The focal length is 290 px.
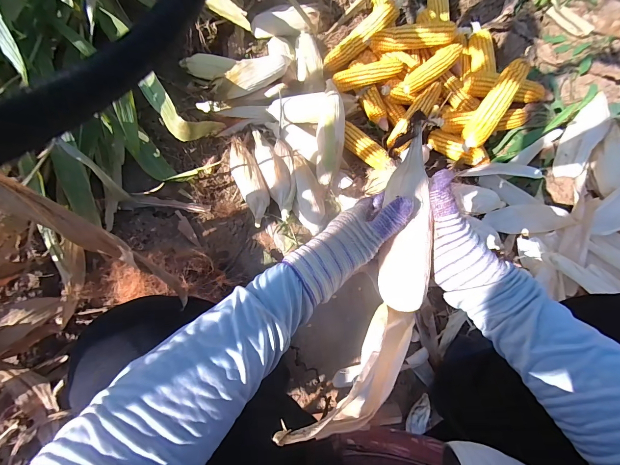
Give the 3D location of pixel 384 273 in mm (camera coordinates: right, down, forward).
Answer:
(81, 45, 322)

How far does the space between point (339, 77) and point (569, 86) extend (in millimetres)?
524

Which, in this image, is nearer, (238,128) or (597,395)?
(597,395)

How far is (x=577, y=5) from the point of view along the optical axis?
0.729m

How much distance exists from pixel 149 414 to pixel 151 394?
1.2 cm

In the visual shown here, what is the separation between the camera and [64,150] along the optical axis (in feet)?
1.916

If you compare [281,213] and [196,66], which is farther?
[196,66]

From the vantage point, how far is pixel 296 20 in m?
0.789

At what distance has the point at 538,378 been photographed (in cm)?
26.2

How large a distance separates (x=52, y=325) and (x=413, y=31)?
1.006 meters

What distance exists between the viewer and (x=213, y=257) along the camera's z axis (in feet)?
2.272

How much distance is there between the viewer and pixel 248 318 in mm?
245

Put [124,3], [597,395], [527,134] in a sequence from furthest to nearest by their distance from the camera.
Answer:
[124,3] → [527,134] → [597,395]

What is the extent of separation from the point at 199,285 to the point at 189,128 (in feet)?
1.023

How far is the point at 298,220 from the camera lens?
0.707m

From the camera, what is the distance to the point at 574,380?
24.1 centimetres

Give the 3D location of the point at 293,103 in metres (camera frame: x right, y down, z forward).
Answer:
(-0.041, -0.308, 0.704)

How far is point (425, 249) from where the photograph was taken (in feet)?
0.980

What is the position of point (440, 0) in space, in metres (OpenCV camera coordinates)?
(0.347, -0.617, 0.784)

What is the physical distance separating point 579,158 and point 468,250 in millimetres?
524

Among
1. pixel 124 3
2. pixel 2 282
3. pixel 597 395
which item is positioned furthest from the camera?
pixel 124 3

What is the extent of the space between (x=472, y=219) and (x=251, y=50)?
724 millimetres

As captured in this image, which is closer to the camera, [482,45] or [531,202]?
[531,202]
